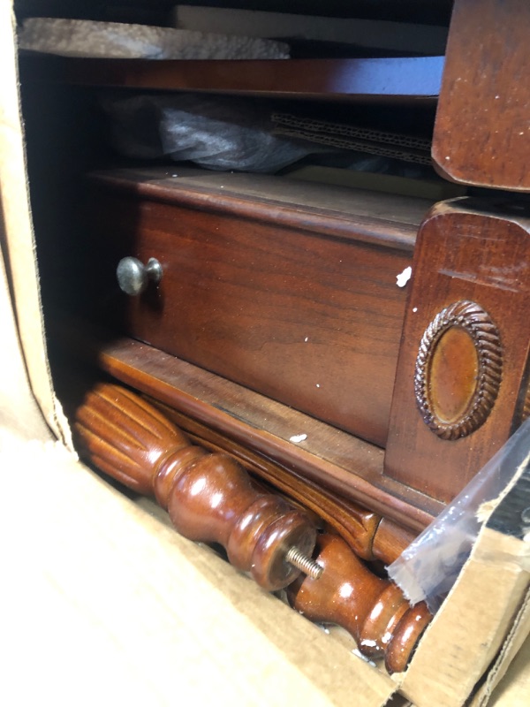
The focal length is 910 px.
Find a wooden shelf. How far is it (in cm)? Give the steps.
Pixel: (253, 77)
Edges: (20, 66), (441, 80)
Apparent size = sqrt((441 - 20)^2 + (80 - 66)^2) = 421 px
Physical size: about 32.8 cm
Distance = focal length * physical size / apparent size = 910 * 32.8 / 421 = 70.9 cm
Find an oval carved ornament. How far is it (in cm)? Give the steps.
Pixel: (458, 369)
Edges: (448, 438), (467, 300)
Apparent size = sqrt((467 - 448)^2 + (438 - 300)^2) = 139 px
Physical size: about 9.0 cm
Distance = focal length * physical size / apparent size = 910 * 9.0 / 139 = 58.9 cm
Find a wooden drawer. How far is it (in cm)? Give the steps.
Pixel: (266, 283)
Edges: (91, 209), (398, 341)
Apparent size = sqrt((398 - 91)^2 + (341 - 209)^2) = 334 px
Physical size: about 26.8 cm
Distance = focal length * physical size / apparent size = 910 * 26.8 / 334 = 73.0 cm
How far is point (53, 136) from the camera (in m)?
0.91
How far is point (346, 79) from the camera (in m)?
0.67
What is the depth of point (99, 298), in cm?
89.4
